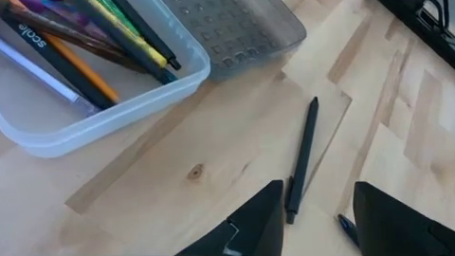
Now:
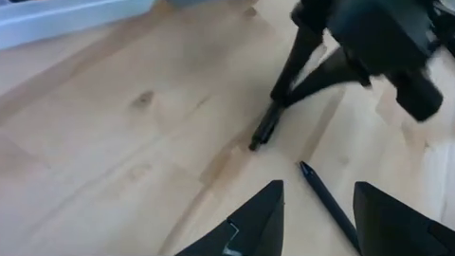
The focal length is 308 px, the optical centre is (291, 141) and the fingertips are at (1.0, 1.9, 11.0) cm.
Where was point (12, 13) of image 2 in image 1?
[97, 120]
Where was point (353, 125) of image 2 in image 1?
[384, 172]
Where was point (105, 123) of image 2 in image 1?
[166, 199]
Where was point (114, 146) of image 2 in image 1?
[173, 219]
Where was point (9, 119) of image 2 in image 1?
[92, 205]
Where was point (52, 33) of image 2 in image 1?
[123, 125]
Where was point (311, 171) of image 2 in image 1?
[349, 223]
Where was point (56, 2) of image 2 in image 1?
[128, 104]
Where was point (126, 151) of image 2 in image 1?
[184, 223]
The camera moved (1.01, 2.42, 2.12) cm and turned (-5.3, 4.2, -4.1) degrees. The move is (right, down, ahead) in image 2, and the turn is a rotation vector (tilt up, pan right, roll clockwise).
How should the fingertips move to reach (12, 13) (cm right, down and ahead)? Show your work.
Match in image 1: (97, 120)
Lens distortion: small
Without the rotation = (97, 120) rotated by (5.3, -4.2, 4.1) degrees = (64, 74)
Parallax in y = 74 - 13 = 61 px
Pixels from centre = 74 - 141 = -67 px
Depth = (focal length * move down - pixels from centre * move ahead) / parallax = (308 * 2.42 - (-67) * 2.12) / 61 = (745.36 - (-142.04)) / 61 = 887.4 / 61 = 14.5 cm
Right of the camera ~ -13.3 cm
Down from the camera ~ -6.1 cm
From the fingertips = (right, down, depth) - fingertips = (-13.3, -6.1, 14.5) - (1.0, 1.9, 11.0) = (-14.3, -8.0, 3.5) cm
Between the fingers? no
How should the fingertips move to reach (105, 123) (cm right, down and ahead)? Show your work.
Match in image 1: (166, 199)
Lens distortion: small
Without the rotation = (166, 199) rotated by (5.3, -4.2, 4.1) degrees = (138, 161)
Parallax in y = 161 - 123 = 38 px
Pixels from centre = 161 - 141 = 20 px
Depth = (focal length * move down - pixels from centre * move ahead) / parallax = (308 * 2.42 - 20 * 2.12) / 38 = (745.36 - 42.4) / 38 = 702.96 / 38 = 18.5 cm
Right of the camera = (x - centre x) * depth / focal length = (105 - 291) * 18.5 / 308 = -11.2 cm
Down from the camera = (y - centre y) * depth / focal length = (123 - 141) * 18.5 / 308 = -1.1 cm
From the fingertips = (right, down, depth) - fingertips = (-11.2, -1.1, 18.5) - (1.0, 1.9, 11.0) = (-12.2, -3.0, 7.5) cm
Between the fingers? no
